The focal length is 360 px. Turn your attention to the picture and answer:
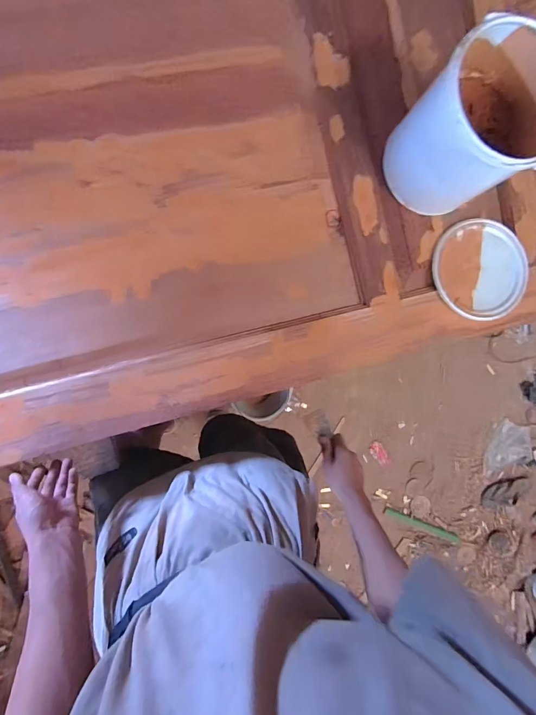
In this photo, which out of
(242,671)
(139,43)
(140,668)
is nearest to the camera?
(242,671)

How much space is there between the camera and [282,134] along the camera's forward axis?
0.593 meters

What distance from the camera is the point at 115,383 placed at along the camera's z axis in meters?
0.574

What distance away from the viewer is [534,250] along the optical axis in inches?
26.13

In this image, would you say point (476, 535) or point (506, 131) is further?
point (476, 535)

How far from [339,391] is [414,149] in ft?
3.570

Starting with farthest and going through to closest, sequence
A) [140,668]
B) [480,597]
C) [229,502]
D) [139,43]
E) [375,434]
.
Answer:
1. [480,597]
2. [375,434]
3. [139,43]
4. [229,502]
5. [140,668]

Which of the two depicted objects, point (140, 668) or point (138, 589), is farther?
point (138, 589)

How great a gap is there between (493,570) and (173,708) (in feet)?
6.787

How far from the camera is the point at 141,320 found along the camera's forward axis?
0.580 meters

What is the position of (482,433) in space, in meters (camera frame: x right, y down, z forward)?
(1.017, 0.359, 1.692)

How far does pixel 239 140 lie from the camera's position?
1.905 feet

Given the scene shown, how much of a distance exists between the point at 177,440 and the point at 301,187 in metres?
1.065

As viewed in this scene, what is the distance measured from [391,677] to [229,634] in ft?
0.405

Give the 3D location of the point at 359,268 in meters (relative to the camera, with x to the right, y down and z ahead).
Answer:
(0.160, -0.154, 0.620)

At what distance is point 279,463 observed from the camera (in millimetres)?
645

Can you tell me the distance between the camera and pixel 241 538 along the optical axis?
441mm

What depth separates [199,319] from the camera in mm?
591

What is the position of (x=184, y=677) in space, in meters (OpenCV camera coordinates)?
(-0.062, 0.236, 0.263)

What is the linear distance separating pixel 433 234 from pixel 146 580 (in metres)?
0.689

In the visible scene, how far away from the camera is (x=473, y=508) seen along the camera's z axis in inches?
66.67

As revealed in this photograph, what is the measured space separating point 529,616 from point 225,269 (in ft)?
7.614

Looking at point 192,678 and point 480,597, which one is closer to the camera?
point 192,678
